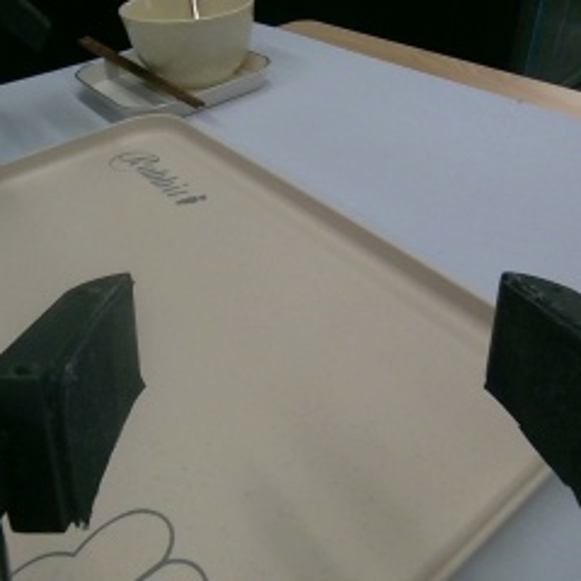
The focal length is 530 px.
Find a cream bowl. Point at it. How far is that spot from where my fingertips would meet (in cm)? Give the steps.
Where the fingertips would meet: at (326, 320), depth ≈ 11.2 cm
Cream bowl: at (194, 49), depth ≈ 44.1 cm
Ahead = object depth - fingertip depth = 44.1 - 11.2 = 32.9 cm
Right of the fingertips ≈ -8.4 cm
Down from the fingertips ≈ -20.9 cm
Distance = √(ahead² + right² + down²) = √(32.9² + (-8.4)² + (-20.9)²) = 39.9 cm
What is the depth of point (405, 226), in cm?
30.8
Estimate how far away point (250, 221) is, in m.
0.317
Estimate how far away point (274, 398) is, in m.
0.219
